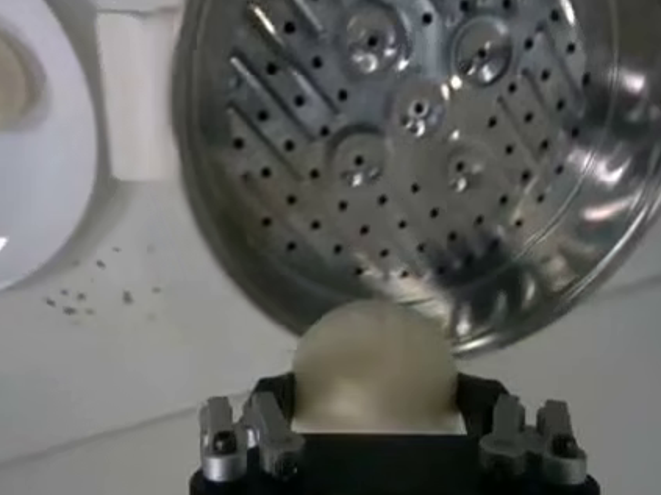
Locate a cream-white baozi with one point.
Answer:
(374,369)

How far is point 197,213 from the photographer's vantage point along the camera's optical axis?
0.266 metres

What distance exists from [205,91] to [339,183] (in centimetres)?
10.0

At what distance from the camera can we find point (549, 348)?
55.1 centimetres

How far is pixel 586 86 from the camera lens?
0.342 m

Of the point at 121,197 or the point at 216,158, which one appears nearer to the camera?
the point at 216,158

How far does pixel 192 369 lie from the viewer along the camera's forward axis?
0.552 m

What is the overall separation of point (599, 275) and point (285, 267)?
0.206 m

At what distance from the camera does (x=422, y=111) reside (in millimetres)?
335

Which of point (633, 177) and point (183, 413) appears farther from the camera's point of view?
point (183, 413)

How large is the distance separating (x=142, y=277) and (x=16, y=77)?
0.194 meters

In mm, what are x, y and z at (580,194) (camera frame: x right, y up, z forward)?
(178, 38, 363)

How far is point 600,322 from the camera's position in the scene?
1.882 ft

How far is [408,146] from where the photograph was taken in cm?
34.2

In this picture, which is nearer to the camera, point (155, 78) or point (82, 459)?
point (155, 78)

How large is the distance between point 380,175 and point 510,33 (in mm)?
119

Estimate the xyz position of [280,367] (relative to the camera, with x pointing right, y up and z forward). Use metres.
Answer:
(-0.055, -0.133, 0.570)

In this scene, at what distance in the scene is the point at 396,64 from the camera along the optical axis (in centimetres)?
32.1
